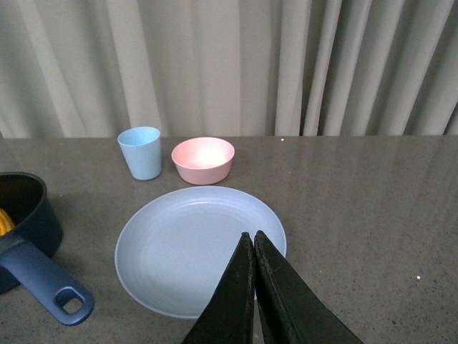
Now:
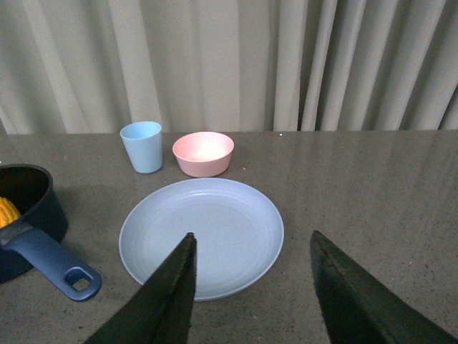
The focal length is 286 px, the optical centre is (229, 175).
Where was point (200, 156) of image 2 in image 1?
[199, 163]
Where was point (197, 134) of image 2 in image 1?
[197, 139]
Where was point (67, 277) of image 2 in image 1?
[57, 298]
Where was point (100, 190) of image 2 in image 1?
[97, 197]
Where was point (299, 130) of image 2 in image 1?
[301, 135]
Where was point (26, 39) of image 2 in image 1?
[22, 42]
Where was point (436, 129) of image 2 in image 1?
[442, 134]
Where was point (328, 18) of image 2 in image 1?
[332, 22]
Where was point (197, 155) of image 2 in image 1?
[196, 162]
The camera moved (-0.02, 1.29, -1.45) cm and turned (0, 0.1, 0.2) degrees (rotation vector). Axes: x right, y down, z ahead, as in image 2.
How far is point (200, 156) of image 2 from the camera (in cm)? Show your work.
Same point in image 1: (199, 163)
Lens distortion: small
Corrected for the turn = (199, 163) rotated by (0, -0.1, -0.2) degrees = (198, 163)
Parallax in y = 163 − 156 = 7 px, too small to triangulate
Estimated depth ≈ 60.1 cm
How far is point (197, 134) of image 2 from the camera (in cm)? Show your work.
Same point in image 1: (197, 139)
Lens distortion: small
Corrected for the turn = (197, 139) rotated by (0, -0.1, -0.2) degrees = (196, 139)
Parallax in y = 139 − 134 = 5 px, too small to triangulate
Estimated depth ≈ 60.1 cm
